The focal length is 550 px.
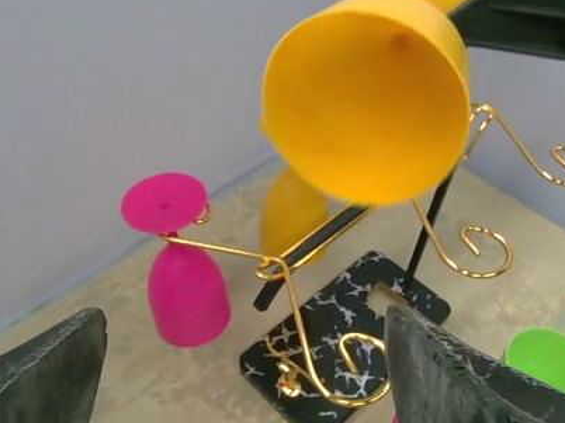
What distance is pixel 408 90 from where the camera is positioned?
0.739 ft

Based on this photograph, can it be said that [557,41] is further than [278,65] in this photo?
Yes

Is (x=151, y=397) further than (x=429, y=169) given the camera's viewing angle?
Yes

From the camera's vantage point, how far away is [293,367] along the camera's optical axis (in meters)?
0.639

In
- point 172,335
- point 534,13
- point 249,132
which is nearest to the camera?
point 534,13

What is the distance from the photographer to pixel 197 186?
485 mm

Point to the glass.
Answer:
(367, 97)

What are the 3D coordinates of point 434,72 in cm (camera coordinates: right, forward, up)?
(5.9, 21.3, 5.4)

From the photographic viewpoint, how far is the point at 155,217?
0.460 meters

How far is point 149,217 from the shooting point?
1.510 ft

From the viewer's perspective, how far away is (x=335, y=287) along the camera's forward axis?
0.733 meters

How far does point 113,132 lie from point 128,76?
0.239ft

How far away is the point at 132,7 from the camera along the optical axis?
1.972 feet

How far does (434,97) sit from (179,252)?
1.111 ft

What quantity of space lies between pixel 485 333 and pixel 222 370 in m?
0.347

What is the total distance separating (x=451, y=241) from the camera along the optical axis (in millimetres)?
826

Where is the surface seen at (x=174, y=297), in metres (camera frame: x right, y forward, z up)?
(-0.102, 0.513, -0.081)

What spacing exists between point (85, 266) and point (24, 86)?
28.0cm
